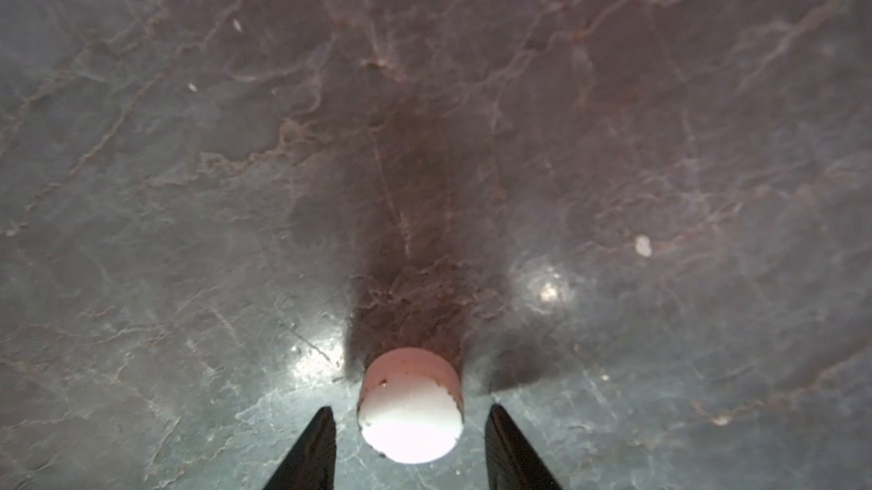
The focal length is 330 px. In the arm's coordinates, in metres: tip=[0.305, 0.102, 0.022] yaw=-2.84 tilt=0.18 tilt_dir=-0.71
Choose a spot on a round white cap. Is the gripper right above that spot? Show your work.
Round white cap: at (410, 427)
Spot straight below the gripper: (403, 422)
Error right in the picture ~ 0.002 m
Error up in the picture ~ -0.002 m
Picture right, in the arm's axes = (cos(yaw), sin(yaw)) = (cos(-2.84), sin(-2.84)) = (-0.955, -0.297)
Picture up, in the arm's axes = (-sin(yaw), cos(yaw)) = (0.297, -0.955)
Move = error right * picture right + error up * picture up = 0.002 * (-0.955, -0.297) + (-0.002) * (0.297, -0.955) = (-0.003, 0.001) m
Target = tip + move = (0.305, 0.102) + (-0.003, 0.001) = (0.302, 0.103) m
Length of the move = sqrt((-0.003)**2 + 0.001**2) = 0.003 m
Lined up (within 0.02 m)? 0.003 < 0.02, so yes
